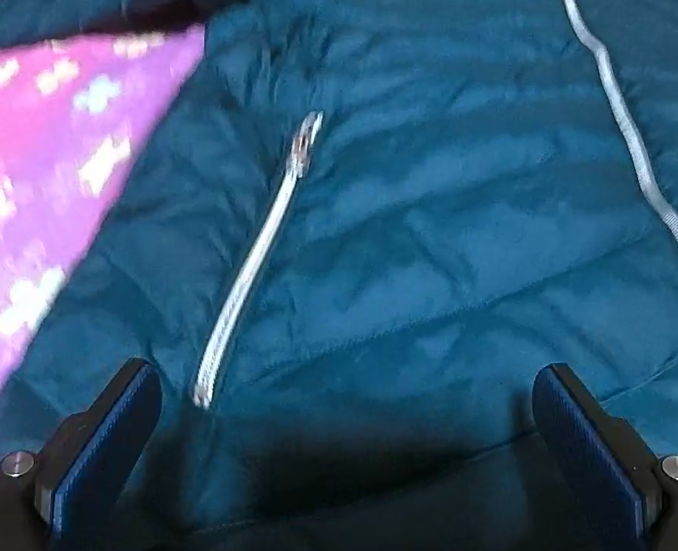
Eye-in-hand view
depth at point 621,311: 5.8 inches.
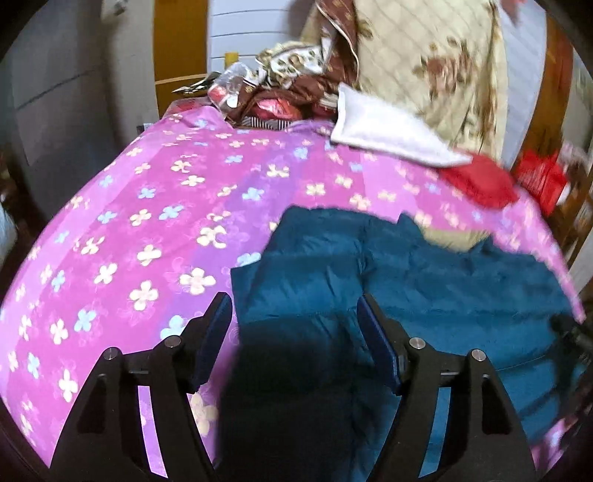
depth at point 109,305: 8.2 inches.
